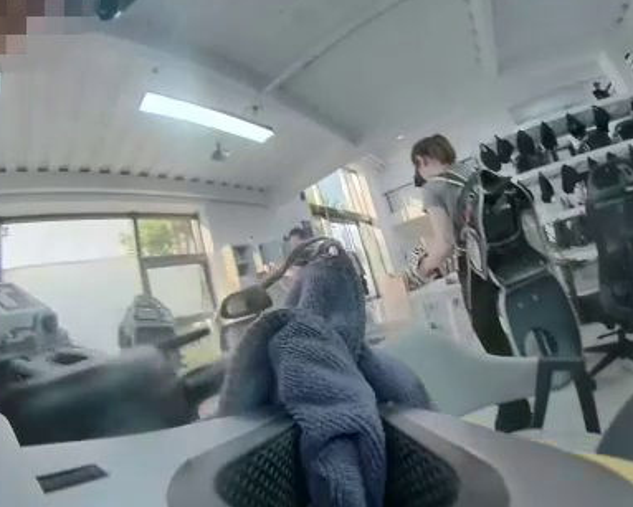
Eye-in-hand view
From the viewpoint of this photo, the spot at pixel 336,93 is 2452 mm away.
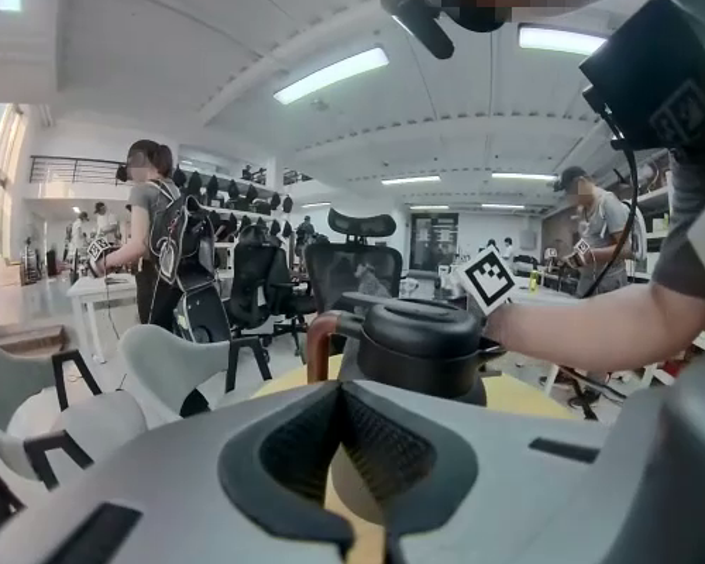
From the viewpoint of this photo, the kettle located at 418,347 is 128 mm away.
